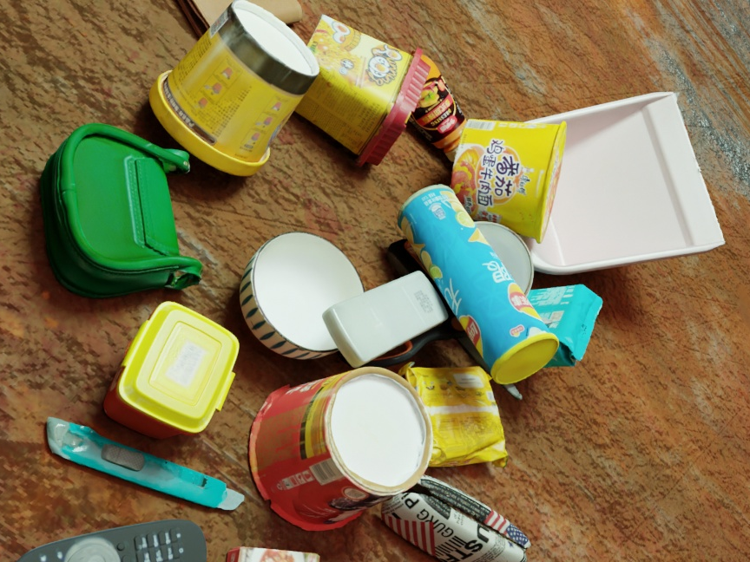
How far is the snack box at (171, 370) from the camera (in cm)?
62.4
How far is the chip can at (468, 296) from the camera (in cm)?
79.1
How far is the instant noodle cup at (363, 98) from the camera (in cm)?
84.4
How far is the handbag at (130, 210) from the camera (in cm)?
65.3
